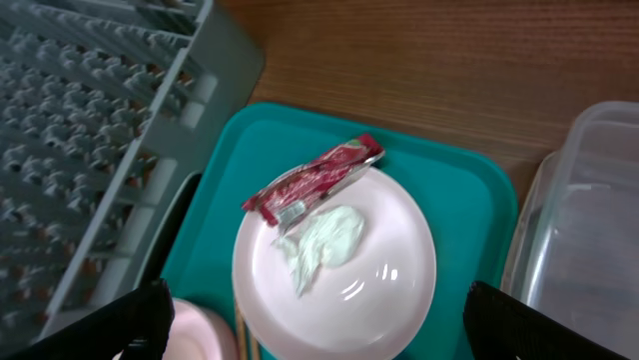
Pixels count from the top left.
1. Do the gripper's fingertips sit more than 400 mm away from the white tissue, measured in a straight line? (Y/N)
N
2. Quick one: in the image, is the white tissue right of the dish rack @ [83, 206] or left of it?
right
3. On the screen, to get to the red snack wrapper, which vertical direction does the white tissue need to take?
up
